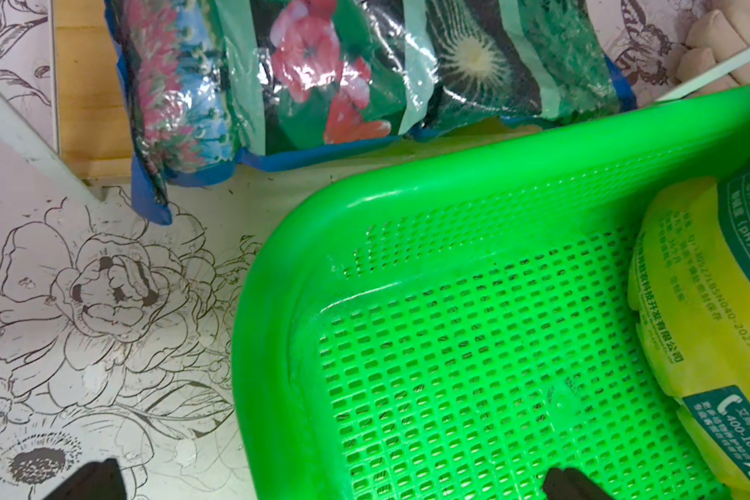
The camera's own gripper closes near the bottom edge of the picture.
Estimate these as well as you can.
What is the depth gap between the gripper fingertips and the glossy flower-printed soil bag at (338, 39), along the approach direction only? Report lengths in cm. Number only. 12.1
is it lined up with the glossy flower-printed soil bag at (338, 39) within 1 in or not nope
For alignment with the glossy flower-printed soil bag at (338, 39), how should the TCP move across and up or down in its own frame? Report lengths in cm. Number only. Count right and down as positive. [0.2, -7.4]
